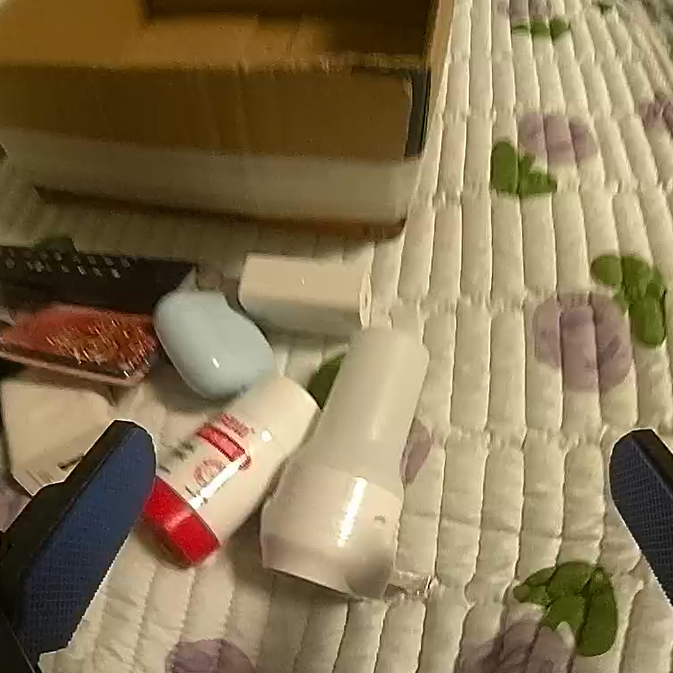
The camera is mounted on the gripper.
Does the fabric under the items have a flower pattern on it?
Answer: Yes, it does.
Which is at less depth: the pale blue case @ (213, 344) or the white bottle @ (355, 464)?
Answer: white bottle
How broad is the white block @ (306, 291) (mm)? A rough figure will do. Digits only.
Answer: 33
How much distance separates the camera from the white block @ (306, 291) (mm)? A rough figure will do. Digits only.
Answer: 225
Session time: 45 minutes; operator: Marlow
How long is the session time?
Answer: The session time is 45 minutes.
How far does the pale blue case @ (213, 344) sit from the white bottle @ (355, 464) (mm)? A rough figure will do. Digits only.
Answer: 77
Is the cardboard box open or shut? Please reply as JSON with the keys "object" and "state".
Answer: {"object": "cardboard box", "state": "open"}
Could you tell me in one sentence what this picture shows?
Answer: A gripper is over a quilted, flower-patterned cover where several small items, including a white bottle with a red cap and a pale blue rounded object, lie in front of a cardboard box.
